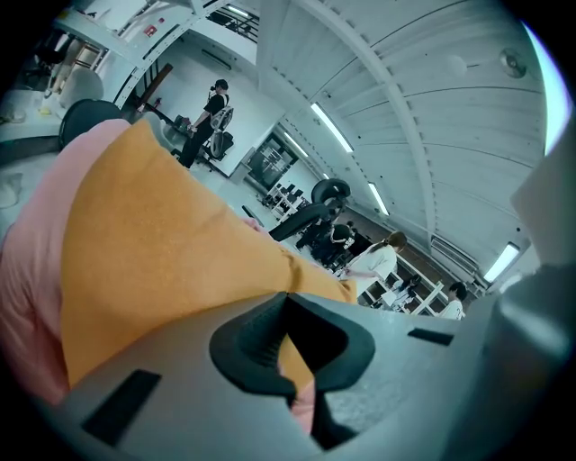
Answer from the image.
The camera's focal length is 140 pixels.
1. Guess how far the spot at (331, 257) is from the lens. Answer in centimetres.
420.4
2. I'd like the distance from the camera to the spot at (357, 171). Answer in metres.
3.584
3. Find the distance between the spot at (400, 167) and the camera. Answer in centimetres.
210.6
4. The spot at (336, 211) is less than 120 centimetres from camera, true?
yes
